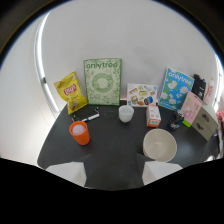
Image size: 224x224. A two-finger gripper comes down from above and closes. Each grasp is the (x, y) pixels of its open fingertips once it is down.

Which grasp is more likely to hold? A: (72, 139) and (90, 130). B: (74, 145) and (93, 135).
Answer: A

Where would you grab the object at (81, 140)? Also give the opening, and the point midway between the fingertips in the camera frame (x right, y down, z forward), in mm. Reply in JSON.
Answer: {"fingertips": [[70, 137], [89, 128]], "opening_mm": 90, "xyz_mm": [-130, 84, 335]}

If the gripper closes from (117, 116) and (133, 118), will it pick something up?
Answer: Yes

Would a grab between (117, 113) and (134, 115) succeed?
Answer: Yes

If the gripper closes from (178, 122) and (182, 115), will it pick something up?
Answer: Yes

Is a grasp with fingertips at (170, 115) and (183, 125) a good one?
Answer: No

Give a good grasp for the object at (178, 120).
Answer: [[172, 112], [184, 122]]

